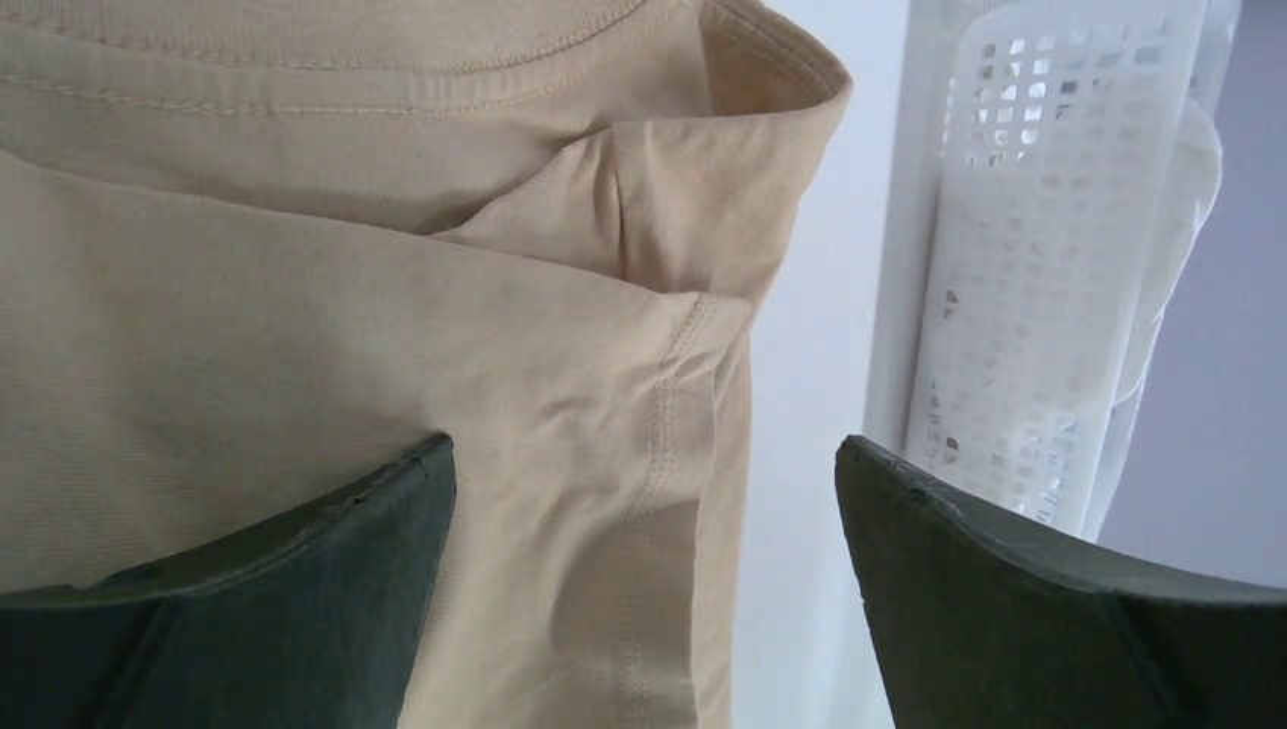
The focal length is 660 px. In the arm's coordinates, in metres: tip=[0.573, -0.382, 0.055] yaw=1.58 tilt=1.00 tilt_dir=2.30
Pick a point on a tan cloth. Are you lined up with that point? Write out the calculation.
Tan cloth: at (390, 220)
Where the gripper would land, going straight down: (569, 424)
Offset right in the picture ≈ -0.038 m
Offset up in the picture ≈ 0.051 m
Picture right, in the arm's axes = (cos(yaw), sin(yaw)) = (cos(1.58), sin(1.58)) = (-0.009, 1.000)
Picture up, in the arm's axes = (-sin(yaw), cos(yaw)) = (-1.000, -0.009)
Move = offset right × picture right + offset up × picture up = -0.038 × (-0.009, 1.000) + 0.051 × (-1.000, -0.009) = (-0.051, -0.038) m
New position = tip + move = (0.573, -0.382) + (-0.051, -0.038) = (0.522, -0.420) m
Length of the move = √((-0.051)² + (-0.038)²) = 0.064 m
Lined up (within 0.02 m)? 0.064 ≥ 0.02, so no
